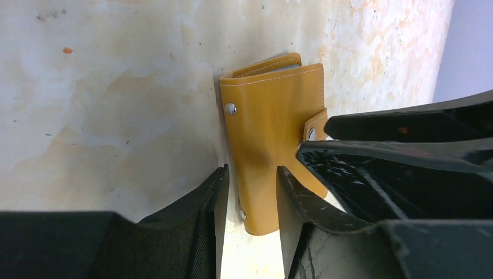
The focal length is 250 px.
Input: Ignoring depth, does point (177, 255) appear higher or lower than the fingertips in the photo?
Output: In the photo, point (177, 255) appears lower than the fingertips.
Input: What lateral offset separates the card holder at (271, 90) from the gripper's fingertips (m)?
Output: My estimate is 0.011 metres right.
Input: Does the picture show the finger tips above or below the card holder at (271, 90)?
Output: The finger tips appear below the card holder at (271, 90) in the picture.
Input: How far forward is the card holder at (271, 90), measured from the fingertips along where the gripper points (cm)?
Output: The card holder at (271, 90) is 3.1 centimetres ahead.
